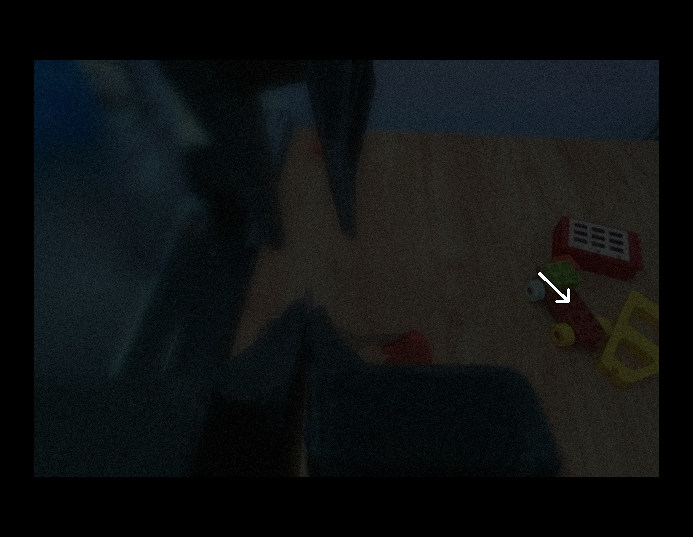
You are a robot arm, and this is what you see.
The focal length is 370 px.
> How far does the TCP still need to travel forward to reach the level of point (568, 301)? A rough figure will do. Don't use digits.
Eighteen centimetres
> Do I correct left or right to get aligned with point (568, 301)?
Right
